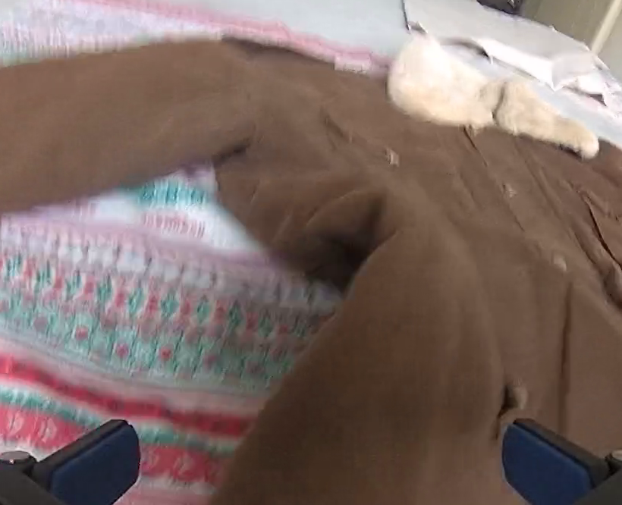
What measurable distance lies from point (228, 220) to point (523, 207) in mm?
266

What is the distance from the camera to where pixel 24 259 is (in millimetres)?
286

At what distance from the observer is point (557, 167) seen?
551 millimetres

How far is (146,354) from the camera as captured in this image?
0.816ft

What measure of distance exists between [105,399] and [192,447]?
0.151ft

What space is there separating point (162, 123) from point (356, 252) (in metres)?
0.171

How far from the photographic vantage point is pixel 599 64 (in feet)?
4.421

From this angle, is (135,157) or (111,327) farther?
(135,157)

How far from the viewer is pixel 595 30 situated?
206.2 cm

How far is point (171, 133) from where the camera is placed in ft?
1.193

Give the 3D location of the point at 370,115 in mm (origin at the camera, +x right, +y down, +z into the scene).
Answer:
(54, -126, 504)

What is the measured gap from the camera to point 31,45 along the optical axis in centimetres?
51.5

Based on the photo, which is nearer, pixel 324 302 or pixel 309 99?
pixel 324 302

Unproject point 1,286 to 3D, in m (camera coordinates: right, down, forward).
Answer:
(-0.166, 0.015, 0.267)

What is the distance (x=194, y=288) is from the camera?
0.943 ft

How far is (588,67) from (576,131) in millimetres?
739

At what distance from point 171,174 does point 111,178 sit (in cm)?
4.2

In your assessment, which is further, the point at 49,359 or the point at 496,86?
the point at 496,86

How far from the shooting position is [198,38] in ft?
1.611

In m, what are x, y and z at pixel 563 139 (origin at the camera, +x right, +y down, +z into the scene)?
(0.288, -0.134, 0.592)

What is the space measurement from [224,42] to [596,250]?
1.270 ft

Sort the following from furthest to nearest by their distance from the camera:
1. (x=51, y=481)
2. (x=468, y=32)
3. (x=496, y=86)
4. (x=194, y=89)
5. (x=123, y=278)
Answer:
(x=468, y=32)
(x=496, y=86)
(x=194, y=89)
(x=123, y=278)
(x=51, y=481)

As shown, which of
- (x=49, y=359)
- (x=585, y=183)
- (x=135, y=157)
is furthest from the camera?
(x=585, y=183)
